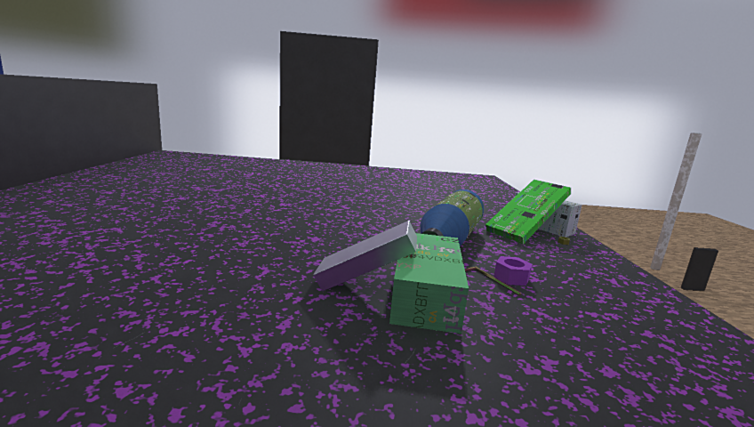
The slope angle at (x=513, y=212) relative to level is 28°.
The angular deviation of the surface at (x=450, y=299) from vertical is 0°.
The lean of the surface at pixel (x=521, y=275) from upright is 0°.
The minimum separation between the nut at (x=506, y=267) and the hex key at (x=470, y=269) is 5 mm.
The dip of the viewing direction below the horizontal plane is 16°.
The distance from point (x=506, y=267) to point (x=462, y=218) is 92 mm.
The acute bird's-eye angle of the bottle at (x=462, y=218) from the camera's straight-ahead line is 23°.
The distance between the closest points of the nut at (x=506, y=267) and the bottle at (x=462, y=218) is 54 mm.
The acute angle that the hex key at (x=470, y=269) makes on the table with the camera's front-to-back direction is 30°.
